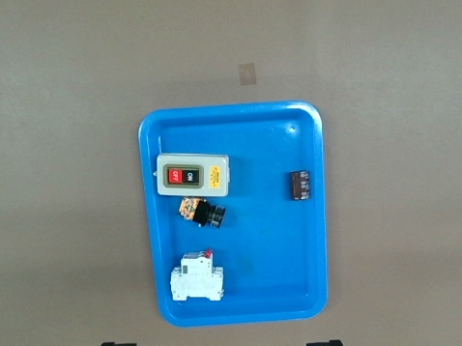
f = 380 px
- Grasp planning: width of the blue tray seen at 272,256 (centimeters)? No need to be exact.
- 26 centimeters
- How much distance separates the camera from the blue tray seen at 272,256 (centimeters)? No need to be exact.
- 60 centimeters
